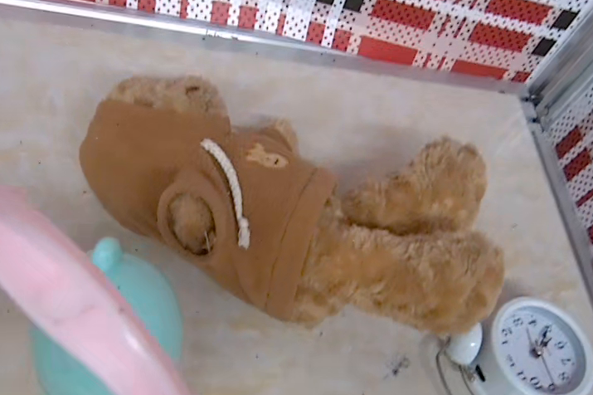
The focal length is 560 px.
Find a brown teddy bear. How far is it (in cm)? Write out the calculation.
Location: (215, 188)
Edges: (81, 160), (503, 262)
Size in pixels = √((503 - 81)² + (262 - 160)²) = 434 px
Real size ≈ 29.9 cm
Depth = focal length × real size / size in pixels = 560 × 29.9 / 434 = 38.6 cm
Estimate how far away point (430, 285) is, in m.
0.351
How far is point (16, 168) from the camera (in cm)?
46.4
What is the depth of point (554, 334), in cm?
43.9
